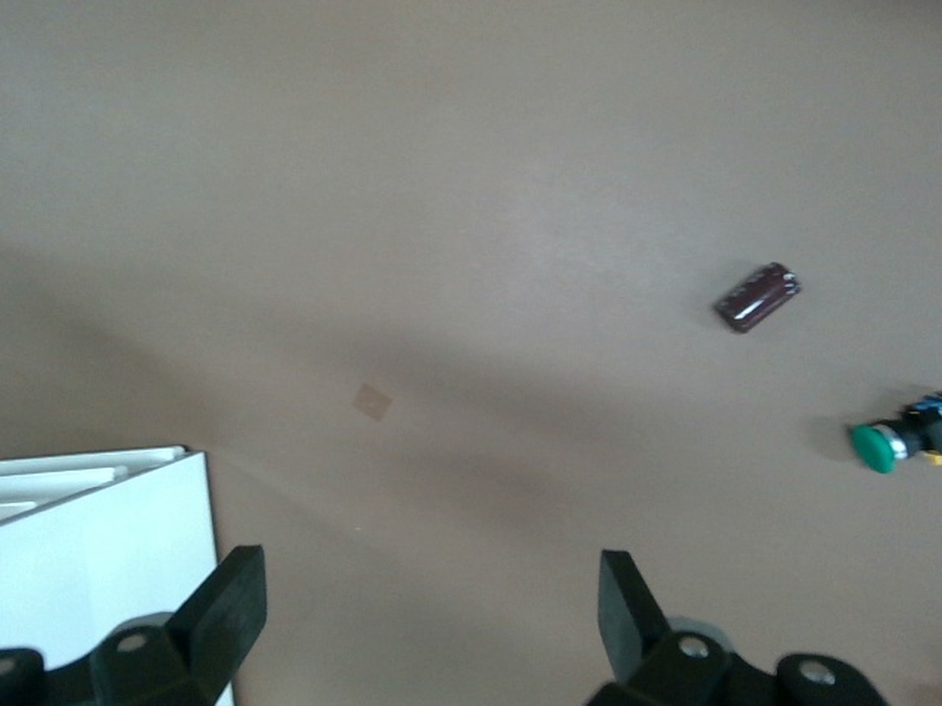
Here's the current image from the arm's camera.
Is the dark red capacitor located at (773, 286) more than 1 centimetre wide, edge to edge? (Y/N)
Y
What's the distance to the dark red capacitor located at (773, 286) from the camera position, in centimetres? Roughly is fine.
I'd estimate 41 centimetres.
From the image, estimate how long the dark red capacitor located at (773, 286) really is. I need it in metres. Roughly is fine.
About 0.06 metres, I think.
